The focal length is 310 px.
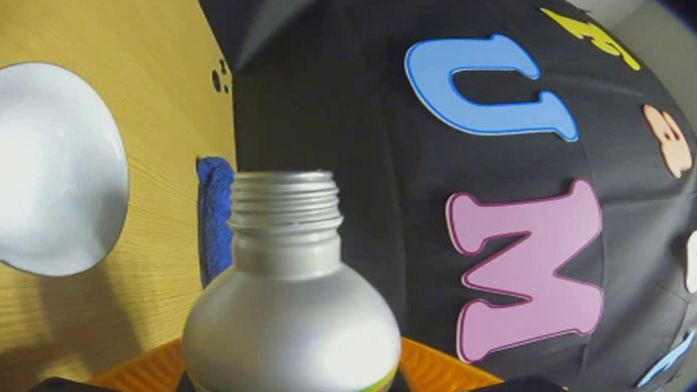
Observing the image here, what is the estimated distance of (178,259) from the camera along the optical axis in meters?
0.227

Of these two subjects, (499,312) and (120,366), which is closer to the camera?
(120,366)

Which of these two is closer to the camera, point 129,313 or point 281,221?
point 281,221

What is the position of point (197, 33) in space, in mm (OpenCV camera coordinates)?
(-195, -276, 333)

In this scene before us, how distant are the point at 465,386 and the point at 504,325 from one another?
1.401 ft

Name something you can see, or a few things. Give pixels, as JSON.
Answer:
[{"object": "water bottle", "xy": [290, 349]}]

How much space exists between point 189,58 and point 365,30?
347mm

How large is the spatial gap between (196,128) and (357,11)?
17.81 inches

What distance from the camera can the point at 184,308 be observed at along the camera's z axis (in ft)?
0.703

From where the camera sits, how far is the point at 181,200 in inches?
9.92

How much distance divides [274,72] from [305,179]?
1.768 feet

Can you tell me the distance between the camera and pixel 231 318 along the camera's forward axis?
73 millimetres

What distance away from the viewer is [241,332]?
0.070 meters

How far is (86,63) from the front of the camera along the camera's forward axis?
0.374ft

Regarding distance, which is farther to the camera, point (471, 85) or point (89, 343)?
point (471, 85)

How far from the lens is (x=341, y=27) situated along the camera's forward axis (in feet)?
1.692

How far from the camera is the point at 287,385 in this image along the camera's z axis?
2.52 inches

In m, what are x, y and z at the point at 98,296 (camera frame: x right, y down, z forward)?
(-0.134, 0.059, 0.114)
